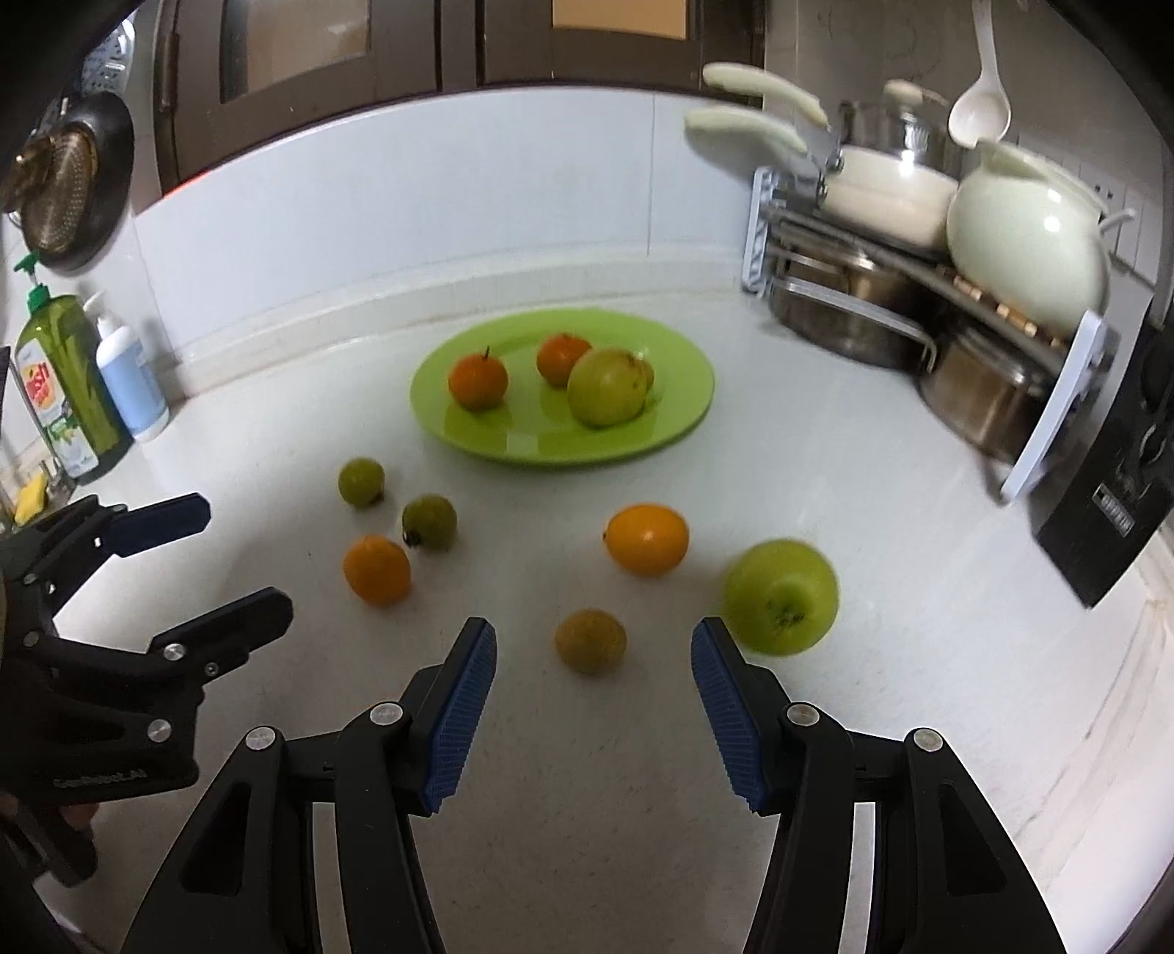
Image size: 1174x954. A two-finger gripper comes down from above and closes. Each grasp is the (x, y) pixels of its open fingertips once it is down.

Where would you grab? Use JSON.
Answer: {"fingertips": [[559, 540], [732, 564]]}

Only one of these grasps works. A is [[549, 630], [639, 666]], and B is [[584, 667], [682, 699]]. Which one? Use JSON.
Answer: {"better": "A", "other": "finger_hits_object"}

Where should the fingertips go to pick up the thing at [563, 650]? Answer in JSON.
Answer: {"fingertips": [[590, 719], [596, 594]]}

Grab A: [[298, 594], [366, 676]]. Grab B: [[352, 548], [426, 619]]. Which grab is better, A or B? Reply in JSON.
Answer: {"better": "B", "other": "misses"}

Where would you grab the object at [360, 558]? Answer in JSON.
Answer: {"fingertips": [[341, 556], [409, 635]]}

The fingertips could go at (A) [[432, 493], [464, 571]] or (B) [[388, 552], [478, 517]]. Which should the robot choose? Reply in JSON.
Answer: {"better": "A", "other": "blocked"}

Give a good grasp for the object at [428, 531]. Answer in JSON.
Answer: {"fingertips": [[436, 491], [441, 586]]}

